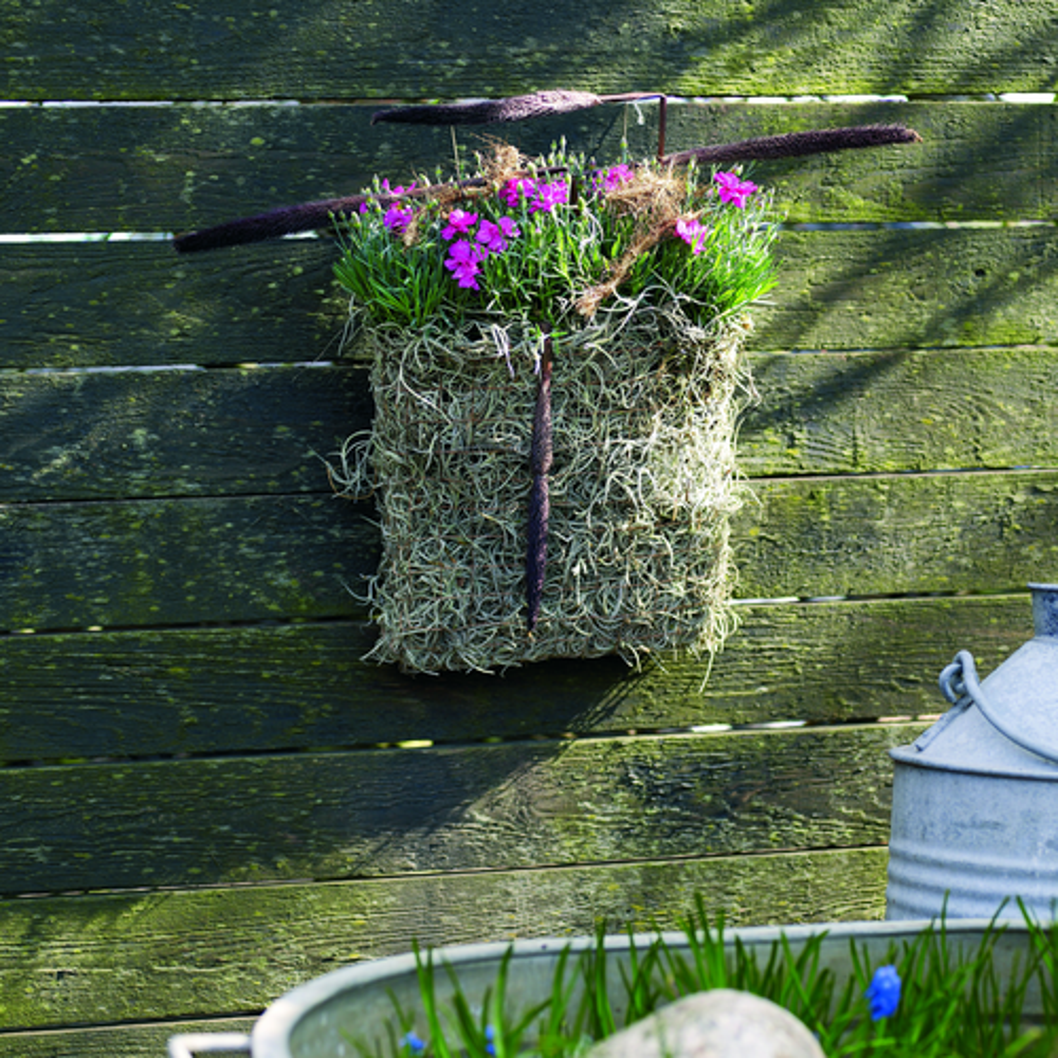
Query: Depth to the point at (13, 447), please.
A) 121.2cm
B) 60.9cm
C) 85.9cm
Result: A
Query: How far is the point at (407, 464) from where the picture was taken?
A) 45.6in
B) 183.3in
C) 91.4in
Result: A
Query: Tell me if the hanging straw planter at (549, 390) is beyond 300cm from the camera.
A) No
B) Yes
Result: A
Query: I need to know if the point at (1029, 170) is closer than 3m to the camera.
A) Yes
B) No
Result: A
